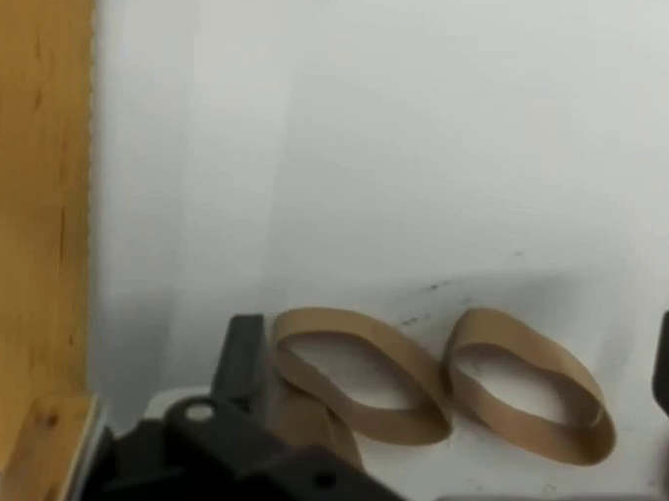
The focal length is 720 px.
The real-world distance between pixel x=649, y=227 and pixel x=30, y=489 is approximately 14.3 cm.
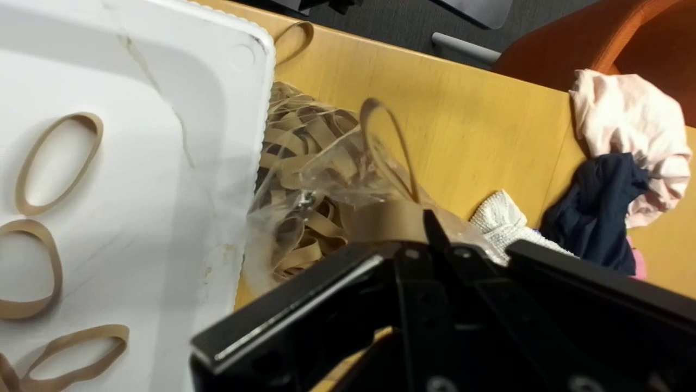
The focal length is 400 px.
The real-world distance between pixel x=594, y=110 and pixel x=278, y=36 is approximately 47.9 cm.
